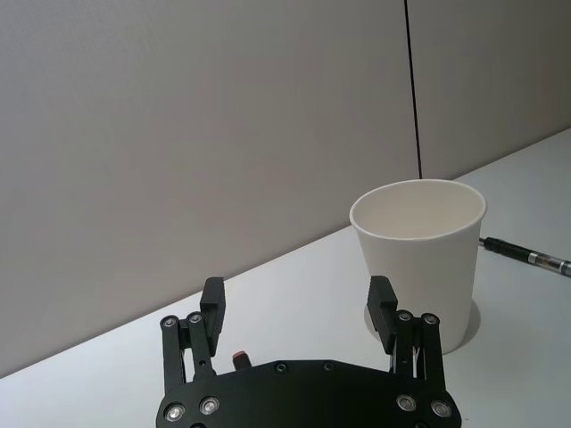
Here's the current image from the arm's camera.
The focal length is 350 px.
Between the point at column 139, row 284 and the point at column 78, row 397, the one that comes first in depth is the point at column 78, row 397.
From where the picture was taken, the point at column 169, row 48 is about 33cm away.
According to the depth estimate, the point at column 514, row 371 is 24cm from the camera.
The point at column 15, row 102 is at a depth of 29cm.
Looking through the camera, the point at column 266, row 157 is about 40cm away.
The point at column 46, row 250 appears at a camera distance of 34cm.
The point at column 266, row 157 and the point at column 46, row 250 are 24cm apart.
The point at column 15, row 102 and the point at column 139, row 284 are 21cm apart.
